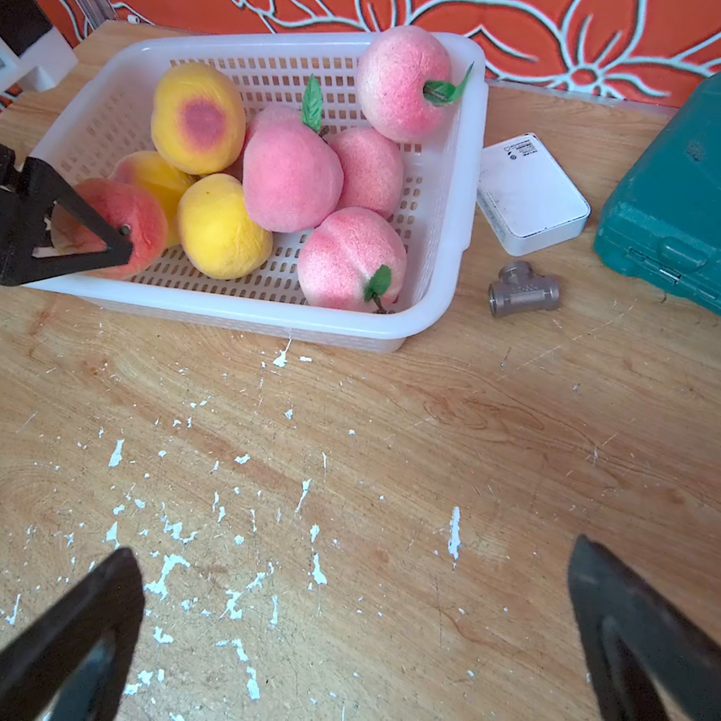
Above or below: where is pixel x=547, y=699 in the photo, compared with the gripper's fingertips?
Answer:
below
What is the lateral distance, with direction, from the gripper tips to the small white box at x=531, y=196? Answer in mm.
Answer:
right: 144 mm
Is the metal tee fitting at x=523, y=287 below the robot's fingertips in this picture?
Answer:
no
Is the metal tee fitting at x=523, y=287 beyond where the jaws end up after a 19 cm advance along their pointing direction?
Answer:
yes
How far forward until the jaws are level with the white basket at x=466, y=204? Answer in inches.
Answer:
8 in
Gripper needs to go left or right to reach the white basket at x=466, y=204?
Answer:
right
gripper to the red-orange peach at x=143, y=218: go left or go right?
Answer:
left
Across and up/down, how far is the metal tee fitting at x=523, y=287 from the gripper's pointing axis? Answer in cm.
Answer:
right: 12 cm / down: 4 cm
